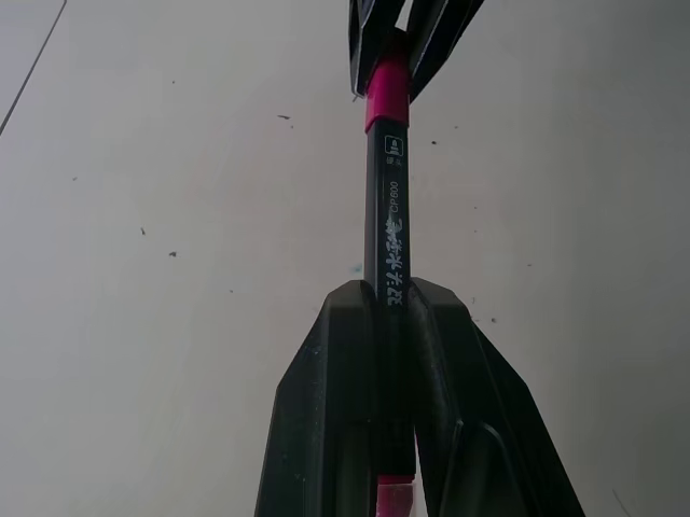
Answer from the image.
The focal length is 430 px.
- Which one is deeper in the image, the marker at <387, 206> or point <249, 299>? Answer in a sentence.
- Point <249, 299> is deeper.
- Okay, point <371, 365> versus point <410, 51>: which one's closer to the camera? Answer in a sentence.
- Point <371, 365> is nearer.
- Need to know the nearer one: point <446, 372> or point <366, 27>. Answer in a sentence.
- The nearer one is point <446, 372>.
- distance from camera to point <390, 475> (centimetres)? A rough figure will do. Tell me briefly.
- About 8 cm from the camera.
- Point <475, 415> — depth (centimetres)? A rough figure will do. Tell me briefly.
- 6 cm or so.
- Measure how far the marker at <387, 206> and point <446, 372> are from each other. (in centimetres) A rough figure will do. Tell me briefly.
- Straight line: 4 cm.
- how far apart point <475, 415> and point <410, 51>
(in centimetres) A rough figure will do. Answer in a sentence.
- It's about 9 cm.
